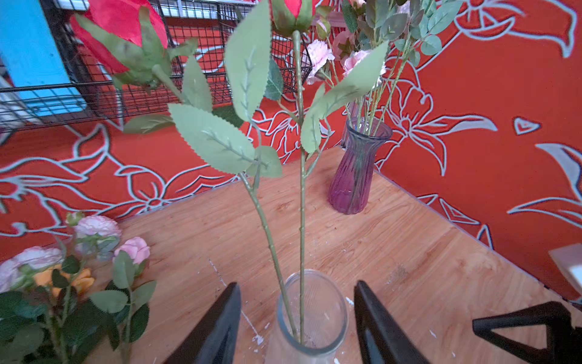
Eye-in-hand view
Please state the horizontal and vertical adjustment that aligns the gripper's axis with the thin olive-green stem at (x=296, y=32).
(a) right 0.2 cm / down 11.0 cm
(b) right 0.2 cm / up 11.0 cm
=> (b)
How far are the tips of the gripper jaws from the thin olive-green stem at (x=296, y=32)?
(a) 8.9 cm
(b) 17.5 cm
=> (b)
